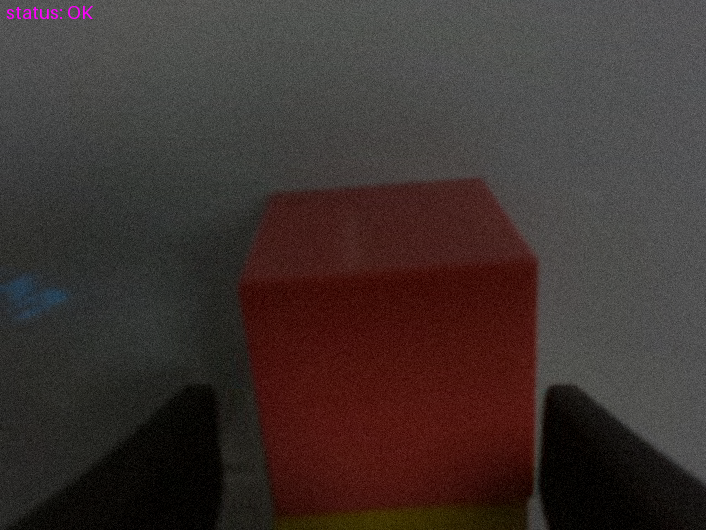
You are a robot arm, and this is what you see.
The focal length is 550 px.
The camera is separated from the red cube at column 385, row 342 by nine centimetres.
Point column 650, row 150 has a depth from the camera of thirteen centimetres.
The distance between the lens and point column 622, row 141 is thirteen centimetres.
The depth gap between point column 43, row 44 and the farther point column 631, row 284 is two centimetres.
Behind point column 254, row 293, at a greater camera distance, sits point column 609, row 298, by five centimetres.
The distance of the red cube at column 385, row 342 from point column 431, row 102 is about six centimetres.
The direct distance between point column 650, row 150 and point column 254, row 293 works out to ten centimetres.
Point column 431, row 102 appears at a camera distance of twelve centimetres.
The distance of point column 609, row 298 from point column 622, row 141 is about four centimetres.
